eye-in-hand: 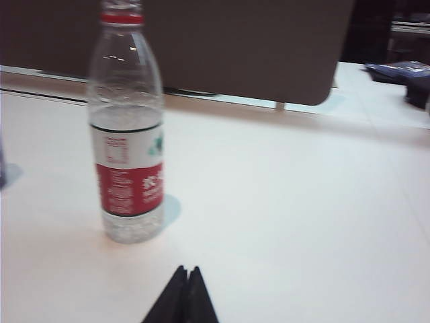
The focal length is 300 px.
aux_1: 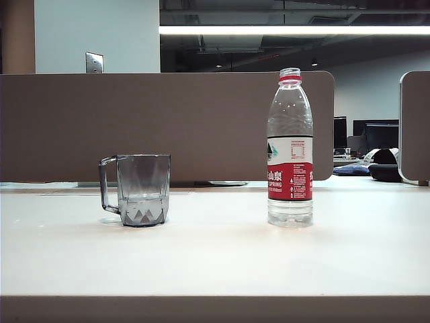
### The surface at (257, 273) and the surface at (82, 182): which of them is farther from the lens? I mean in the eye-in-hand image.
surface at (82, 182)

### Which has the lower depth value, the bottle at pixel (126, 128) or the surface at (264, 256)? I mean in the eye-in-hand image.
bottle at pixel (126, 128)

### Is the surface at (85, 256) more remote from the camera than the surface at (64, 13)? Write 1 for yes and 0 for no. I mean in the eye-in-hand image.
0

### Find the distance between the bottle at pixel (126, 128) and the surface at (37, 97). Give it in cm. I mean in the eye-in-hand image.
54.8

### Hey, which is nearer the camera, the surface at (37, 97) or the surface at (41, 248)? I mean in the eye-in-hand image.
surface at (41, 248)

